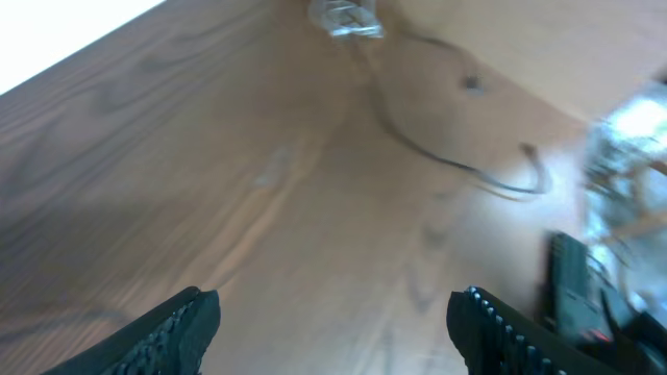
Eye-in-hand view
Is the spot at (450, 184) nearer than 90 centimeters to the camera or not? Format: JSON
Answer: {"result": true}
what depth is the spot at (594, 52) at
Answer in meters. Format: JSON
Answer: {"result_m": 0.639}
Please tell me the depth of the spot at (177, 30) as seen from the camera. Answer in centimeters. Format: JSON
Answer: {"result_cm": 52.7}
